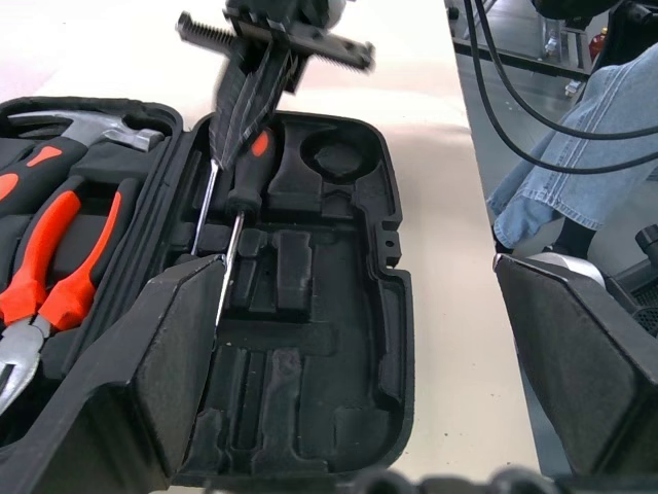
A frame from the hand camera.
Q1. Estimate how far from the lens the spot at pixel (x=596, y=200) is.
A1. approximately 0.86 m

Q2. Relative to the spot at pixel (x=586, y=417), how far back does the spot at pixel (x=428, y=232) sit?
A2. approximately 0.21 m

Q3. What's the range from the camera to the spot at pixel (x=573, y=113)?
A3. approximately 0.87 m

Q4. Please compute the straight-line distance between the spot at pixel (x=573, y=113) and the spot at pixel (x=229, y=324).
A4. approximately 0.94 m

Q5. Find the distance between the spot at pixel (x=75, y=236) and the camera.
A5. approximately 0.23 m

